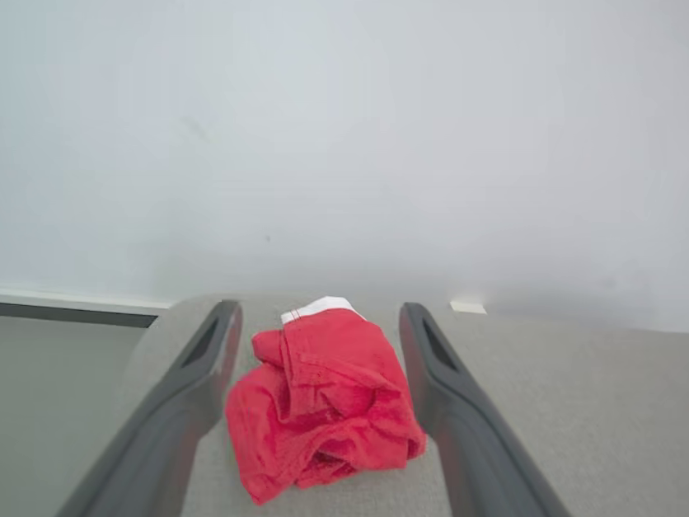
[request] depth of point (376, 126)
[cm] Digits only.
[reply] 56.7
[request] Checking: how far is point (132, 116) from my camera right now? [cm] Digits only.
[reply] 53.1
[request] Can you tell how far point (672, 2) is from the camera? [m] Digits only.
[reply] 0.492
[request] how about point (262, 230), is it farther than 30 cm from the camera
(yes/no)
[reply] Yes
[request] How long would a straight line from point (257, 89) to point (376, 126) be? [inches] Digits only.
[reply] 6.5
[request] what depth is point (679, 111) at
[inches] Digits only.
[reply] 22.7
